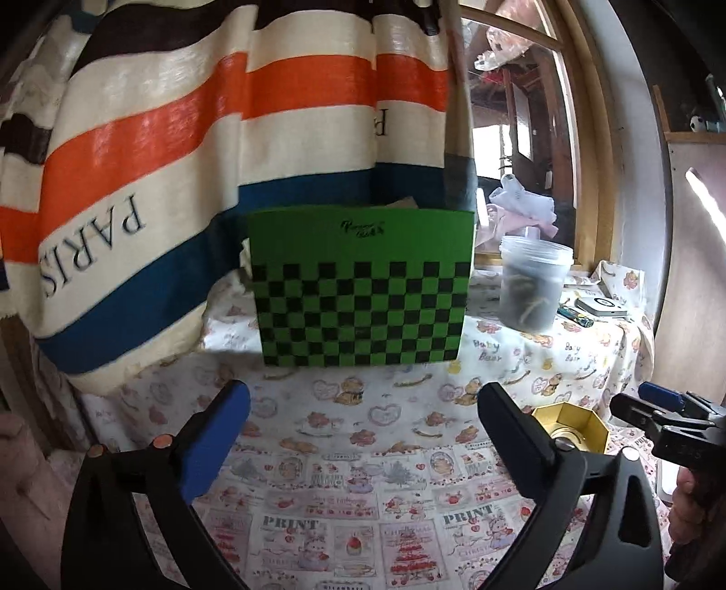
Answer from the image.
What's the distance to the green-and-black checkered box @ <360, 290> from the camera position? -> The scene depth at the green-and-black checkered box @ <360, 290> is 8.4in.
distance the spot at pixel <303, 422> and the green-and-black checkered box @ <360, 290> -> Going straight from the spot at pixel <303, 422> to the green-and-black checkered box @ <360, 290> covers 6.6in.
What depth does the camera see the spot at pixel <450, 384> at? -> From the lens, the spot at pixel <450, 384> is about 10.9in away.
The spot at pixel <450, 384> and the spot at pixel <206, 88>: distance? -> distance from the spot at pixel <450, 384> to the spot at pixel <206, 88> is roughly 15.6in
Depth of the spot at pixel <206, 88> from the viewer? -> The image puts the spot at pixel <206, 88> at a depth of 7.1in.
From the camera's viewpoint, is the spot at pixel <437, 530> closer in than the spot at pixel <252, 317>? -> yes
